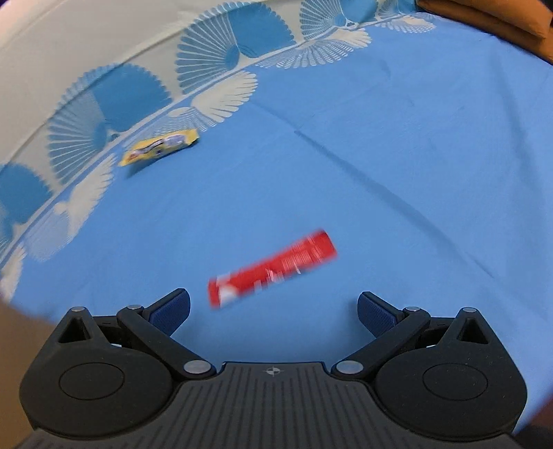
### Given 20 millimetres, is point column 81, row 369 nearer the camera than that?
No

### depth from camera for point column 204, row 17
361 millimetres

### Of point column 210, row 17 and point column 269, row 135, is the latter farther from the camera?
No

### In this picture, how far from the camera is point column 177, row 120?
391 millimetres

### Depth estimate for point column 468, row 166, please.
184 millimetres

